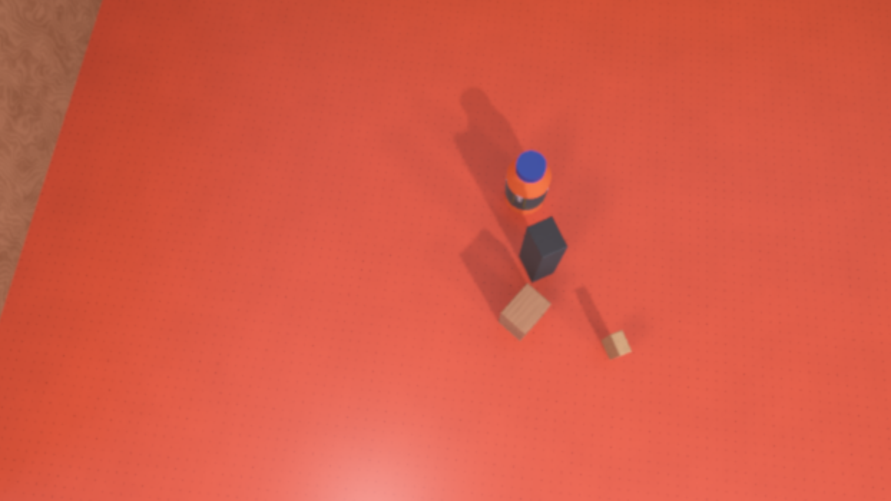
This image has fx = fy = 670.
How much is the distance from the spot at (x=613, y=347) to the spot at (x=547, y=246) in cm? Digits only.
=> 13.0
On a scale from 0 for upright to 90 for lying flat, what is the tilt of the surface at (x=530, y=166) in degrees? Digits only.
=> 90
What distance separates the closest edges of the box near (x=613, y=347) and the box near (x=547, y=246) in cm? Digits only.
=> 8.5
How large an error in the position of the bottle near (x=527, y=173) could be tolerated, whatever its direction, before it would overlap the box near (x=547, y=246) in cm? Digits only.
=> 3.9
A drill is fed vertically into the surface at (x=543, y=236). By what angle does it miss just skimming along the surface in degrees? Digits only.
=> 89
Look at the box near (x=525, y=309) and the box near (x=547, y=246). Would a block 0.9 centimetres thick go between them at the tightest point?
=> Yep.
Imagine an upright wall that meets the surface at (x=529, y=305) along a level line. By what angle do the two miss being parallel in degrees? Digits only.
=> 90
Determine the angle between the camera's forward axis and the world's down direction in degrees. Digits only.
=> 14
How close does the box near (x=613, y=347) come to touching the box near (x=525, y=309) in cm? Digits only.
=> 6.4
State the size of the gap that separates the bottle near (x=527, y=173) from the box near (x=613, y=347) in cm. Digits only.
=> 15.4
